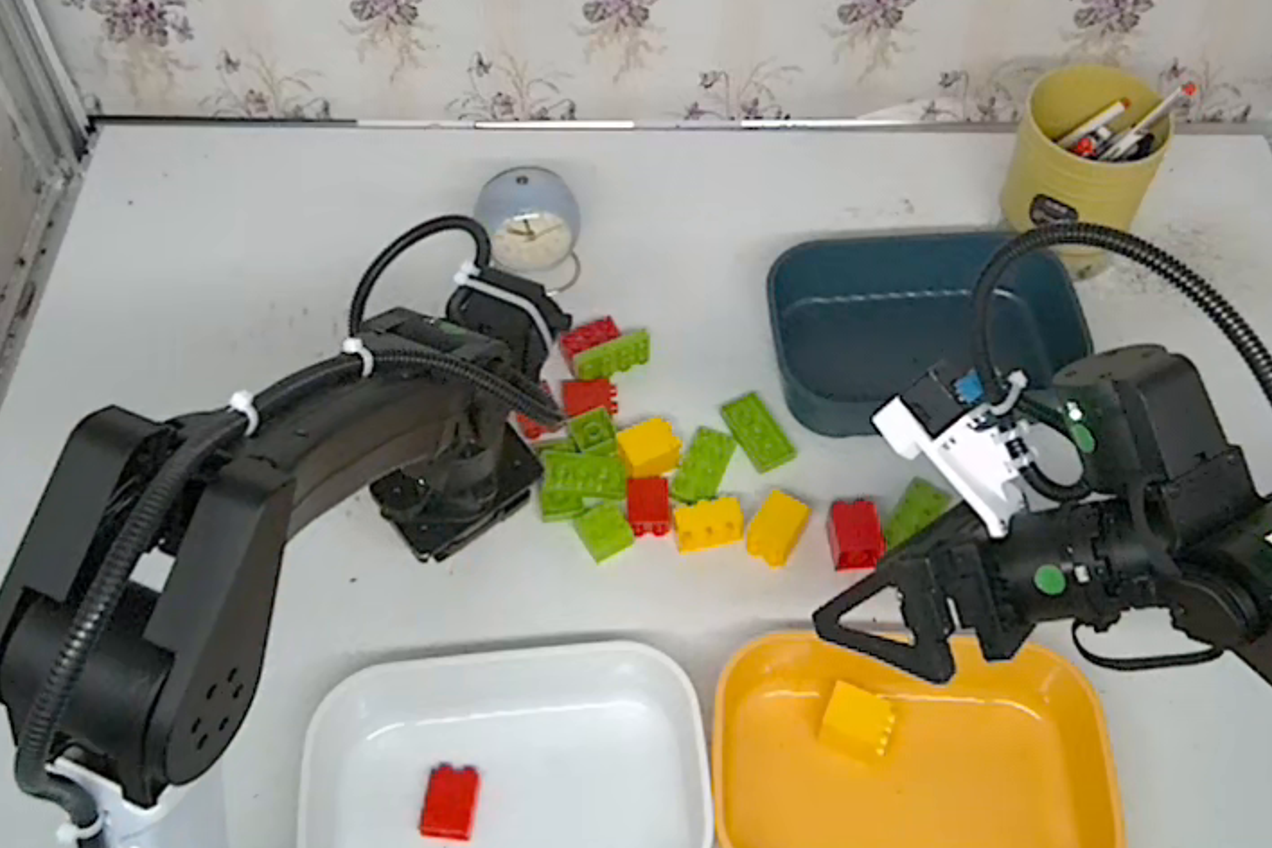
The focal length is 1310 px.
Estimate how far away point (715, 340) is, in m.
1.074
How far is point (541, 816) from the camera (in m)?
0.834
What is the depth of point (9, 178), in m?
1.191
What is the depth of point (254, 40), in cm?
121.7
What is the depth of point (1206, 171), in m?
1.230
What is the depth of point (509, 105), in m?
1.266
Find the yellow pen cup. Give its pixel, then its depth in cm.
(1089, 139), 109.8 cm
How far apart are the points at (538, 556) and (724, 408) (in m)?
0.185
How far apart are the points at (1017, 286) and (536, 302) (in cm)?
46.7
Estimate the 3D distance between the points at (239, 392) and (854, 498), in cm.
53.9
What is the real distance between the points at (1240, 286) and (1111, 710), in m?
0.424
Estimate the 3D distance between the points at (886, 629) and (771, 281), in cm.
28.4
